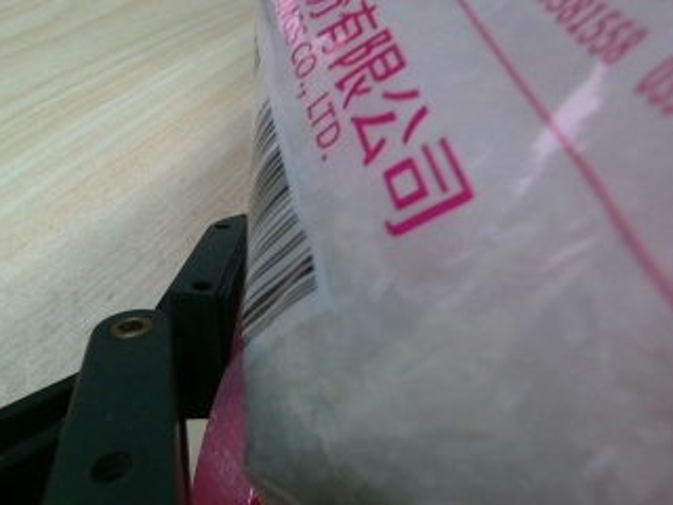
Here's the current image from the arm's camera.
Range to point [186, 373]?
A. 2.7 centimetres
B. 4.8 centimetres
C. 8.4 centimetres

C

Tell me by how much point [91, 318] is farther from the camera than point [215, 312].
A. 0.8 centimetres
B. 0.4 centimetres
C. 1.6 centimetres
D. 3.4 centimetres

D

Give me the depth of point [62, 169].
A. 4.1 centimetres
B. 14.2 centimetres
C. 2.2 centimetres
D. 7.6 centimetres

B

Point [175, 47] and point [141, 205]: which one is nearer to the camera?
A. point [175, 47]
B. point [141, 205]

B

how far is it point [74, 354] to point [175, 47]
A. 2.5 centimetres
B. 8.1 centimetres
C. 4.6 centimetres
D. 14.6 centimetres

D

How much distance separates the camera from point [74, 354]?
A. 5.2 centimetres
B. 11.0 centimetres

B

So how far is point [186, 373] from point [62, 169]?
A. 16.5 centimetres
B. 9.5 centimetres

B

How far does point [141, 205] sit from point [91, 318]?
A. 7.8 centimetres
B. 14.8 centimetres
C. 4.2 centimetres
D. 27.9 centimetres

C

